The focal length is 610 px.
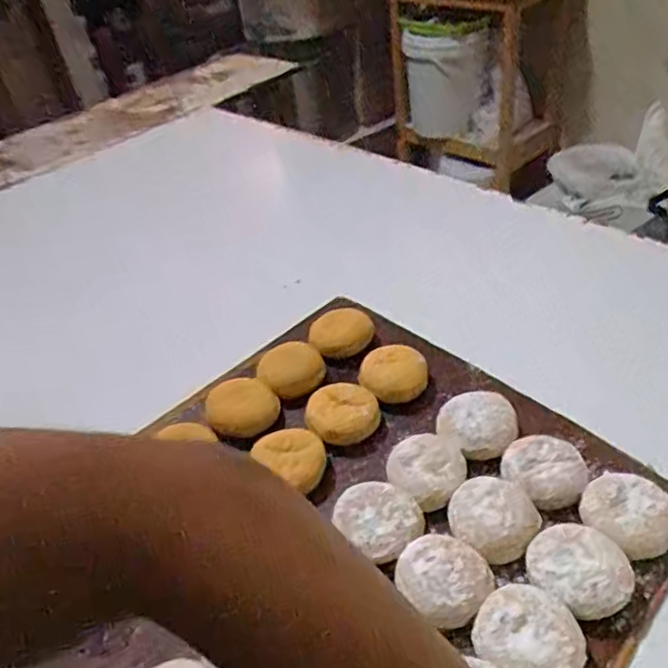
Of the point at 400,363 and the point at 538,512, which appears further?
the point at 400,363

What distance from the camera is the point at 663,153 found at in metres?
1.92

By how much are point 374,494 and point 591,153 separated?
1.65 metres

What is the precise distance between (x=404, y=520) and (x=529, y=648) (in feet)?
0.54

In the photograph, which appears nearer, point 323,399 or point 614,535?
point 614,535

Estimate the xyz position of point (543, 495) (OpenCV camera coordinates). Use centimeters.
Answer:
(22.1, 17.0, 64.2)

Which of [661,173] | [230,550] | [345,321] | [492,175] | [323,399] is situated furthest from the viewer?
[492,175]

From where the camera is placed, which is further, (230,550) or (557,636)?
(557,636)

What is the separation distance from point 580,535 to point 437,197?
0.76m

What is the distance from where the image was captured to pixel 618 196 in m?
2.00

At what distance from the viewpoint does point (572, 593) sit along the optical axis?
0.56 metres

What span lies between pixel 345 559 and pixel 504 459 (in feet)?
1.59

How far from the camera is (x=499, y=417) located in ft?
2.31

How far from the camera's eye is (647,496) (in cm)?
60.8

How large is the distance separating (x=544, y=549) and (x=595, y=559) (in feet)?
0.15

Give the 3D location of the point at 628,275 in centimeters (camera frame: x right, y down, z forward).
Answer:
(48.5, -9.7, 100.3)

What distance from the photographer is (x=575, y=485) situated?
25.40 inches

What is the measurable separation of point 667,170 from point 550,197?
1.179 ft

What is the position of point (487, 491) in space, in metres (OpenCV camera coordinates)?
(0.160, 0.165, 0.638)

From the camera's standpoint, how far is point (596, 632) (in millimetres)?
554

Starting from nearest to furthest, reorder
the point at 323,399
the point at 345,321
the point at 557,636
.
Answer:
the point at 557,636 < the point at 323,399 < the point at 345,321

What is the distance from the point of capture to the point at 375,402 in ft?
2.54

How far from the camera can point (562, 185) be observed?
2.04 metres
